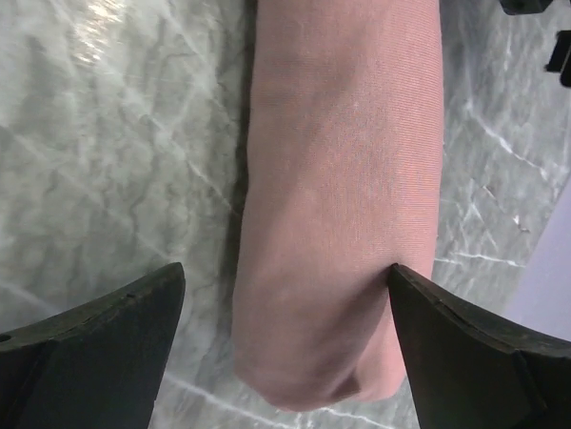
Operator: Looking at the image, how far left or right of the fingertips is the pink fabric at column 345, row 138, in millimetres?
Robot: right 22 mm
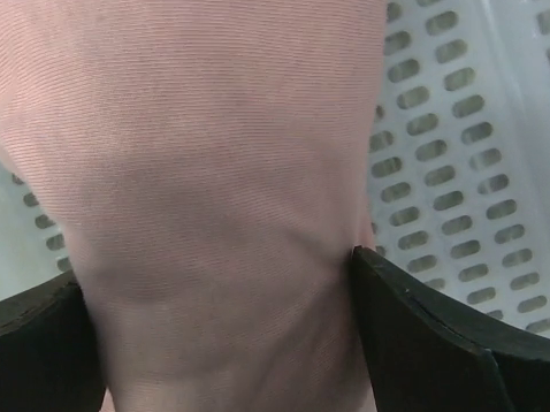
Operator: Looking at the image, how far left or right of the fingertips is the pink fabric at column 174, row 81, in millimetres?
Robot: left 12 mm
